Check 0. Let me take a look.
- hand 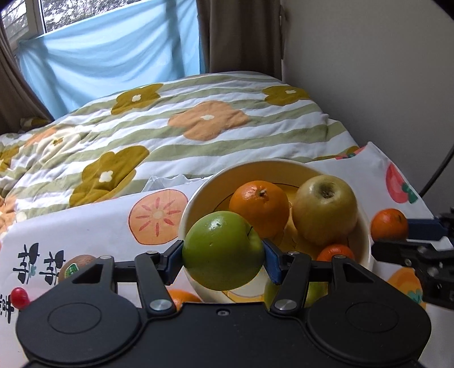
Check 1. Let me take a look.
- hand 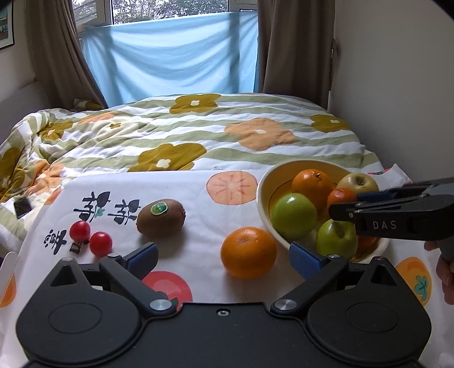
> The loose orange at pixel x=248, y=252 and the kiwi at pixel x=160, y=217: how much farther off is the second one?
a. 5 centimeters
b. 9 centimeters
a. 5 centimeters
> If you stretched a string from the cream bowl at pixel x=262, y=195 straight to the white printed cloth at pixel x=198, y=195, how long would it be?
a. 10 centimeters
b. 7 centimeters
a. 10 centimeters
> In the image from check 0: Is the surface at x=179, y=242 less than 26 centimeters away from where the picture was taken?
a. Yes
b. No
a. Yes
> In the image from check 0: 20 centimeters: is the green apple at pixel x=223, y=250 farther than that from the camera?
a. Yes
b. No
b. No
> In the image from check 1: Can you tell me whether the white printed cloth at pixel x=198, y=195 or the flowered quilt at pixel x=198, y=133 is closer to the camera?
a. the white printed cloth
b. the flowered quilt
a. the white printed cloth
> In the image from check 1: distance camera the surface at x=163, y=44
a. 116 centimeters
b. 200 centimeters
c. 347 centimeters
a. 116 centimeters
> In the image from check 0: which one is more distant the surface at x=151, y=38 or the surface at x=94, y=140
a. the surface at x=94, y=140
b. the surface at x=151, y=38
b. the surface at x=151, y=38
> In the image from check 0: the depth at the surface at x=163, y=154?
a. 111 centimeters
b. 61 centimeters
b. 61 centimeters
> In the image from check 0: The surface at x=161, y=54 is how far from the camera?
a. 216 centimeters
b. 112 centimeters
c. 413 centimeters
b. 112 centimeters
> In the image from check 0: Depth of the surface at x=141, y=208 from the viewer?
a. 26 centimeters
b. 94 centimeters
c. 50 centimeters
a. 26 centimeters
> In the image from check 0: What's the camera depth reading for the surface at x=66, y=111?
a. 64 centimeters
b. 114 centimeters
b. 114 centimeters
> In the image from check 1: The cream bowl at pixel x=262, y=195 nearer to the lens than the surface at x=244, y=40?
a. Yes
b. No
a. Yes
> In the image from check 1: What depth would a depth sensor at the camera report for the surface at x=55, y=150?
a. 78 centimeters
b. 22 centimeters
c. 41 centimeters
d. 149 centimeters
a. 78 centimeters
